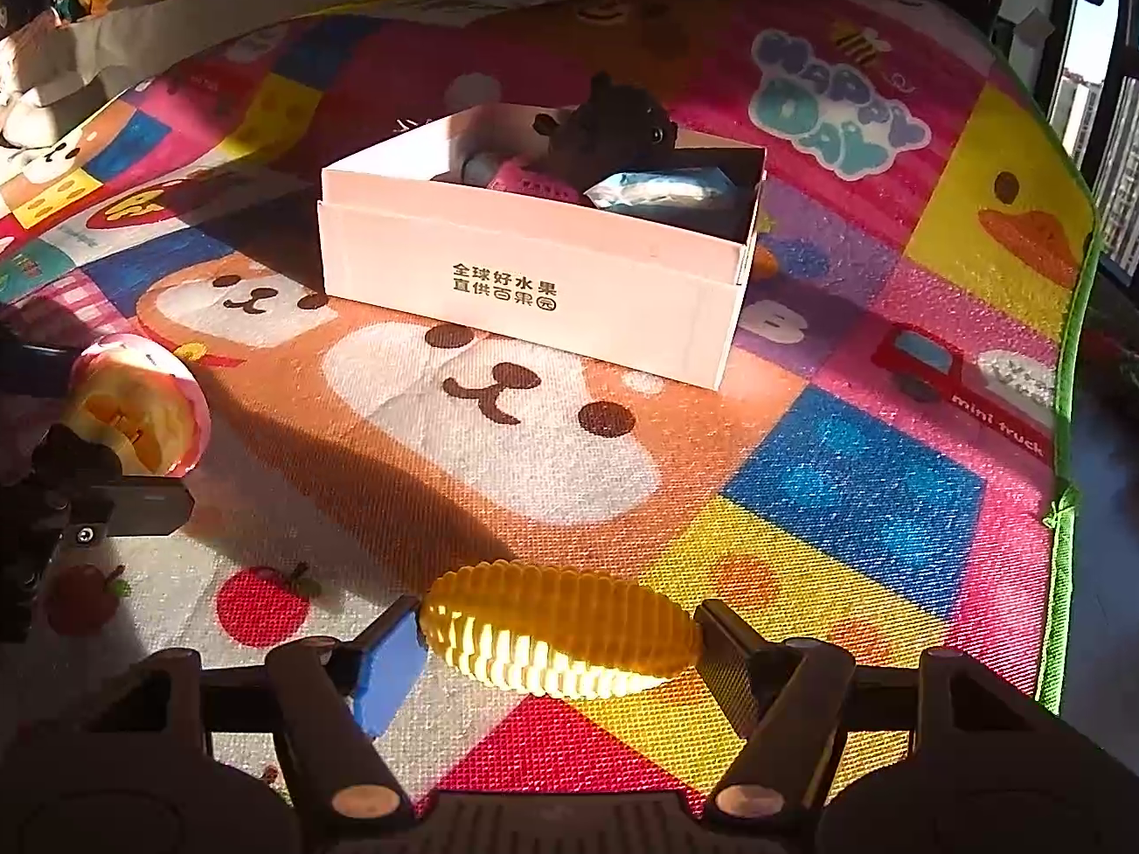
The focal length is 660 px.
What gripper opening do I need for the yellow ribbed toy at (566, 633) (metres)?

0.025m

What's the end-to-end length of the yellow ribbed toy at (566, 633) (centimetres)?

5.5cm

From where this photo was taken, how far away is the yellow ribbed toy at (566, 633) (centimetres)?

11.8cm

